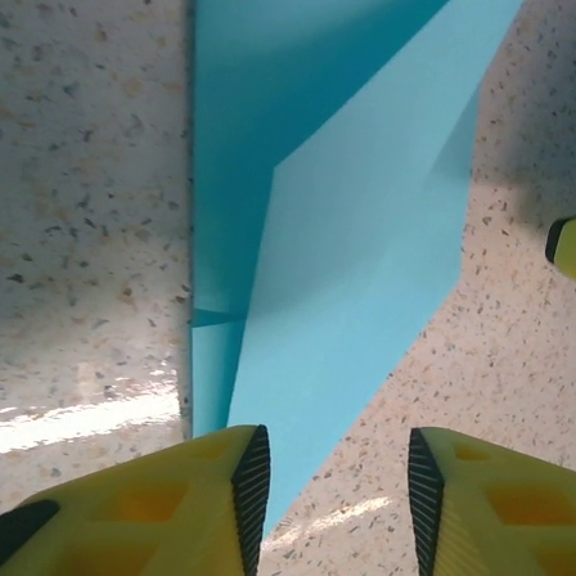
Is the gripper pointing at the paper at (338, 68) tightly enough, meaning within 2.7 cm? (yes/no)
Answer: No
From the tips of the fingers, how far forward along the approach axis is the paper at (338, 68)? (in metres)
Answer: 0.078 m
